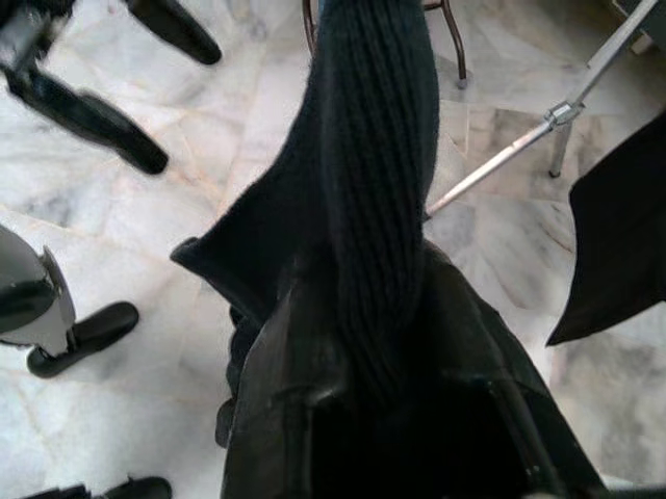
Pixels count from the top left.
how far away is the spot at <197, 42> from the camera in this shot 0.267m
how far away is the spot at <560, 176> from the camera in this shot 1.180m
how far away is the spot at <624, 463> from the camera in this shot 0.885m
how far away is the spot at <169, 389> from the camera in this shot 0.791m
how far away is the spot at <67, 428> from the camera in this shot 0.735m
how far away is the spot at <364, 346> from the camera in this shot 0.062m
